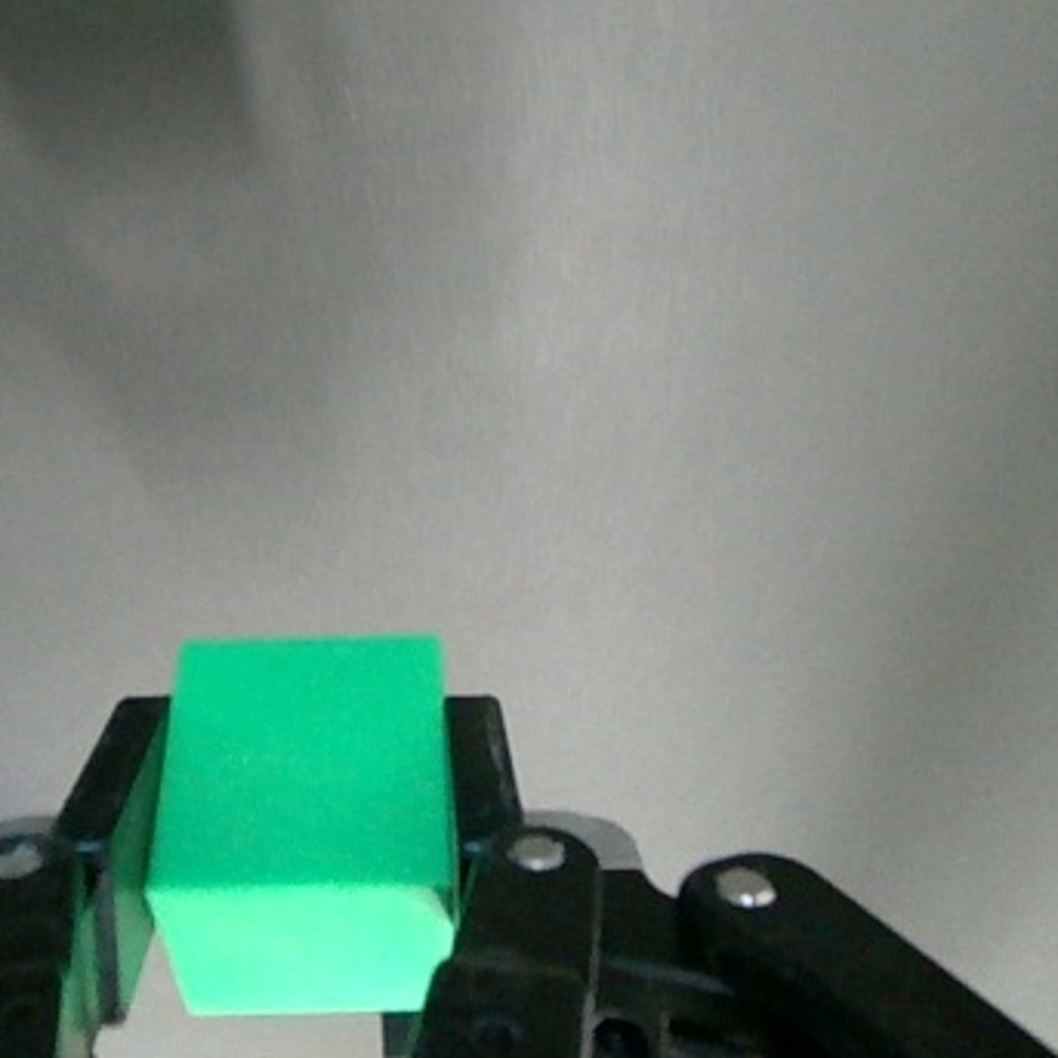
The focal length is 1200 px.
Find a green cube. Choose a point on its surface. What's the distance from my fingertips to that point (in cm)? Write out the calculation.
Where the fingertips would meet: at (310, 816), depth ≈ 16.4 cm
Green cube: at (306, 825), depth ≈ 13.2 cm
Forward = object depth - fingertip depth = 13.2 - 16.4 = -3.2 cm
Right of the fingertips ≈ 0.2 cm
Down from the fingertips ≈ -1.1 cm
Distance = √(forward² + right² + down²) = √((-3.2)² + 0.2² + (-1.1)²) = 3.4 cm
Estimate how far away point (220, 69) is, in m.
0.191
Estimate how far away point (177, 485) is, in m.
0.262
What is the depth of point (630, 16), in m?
0.188
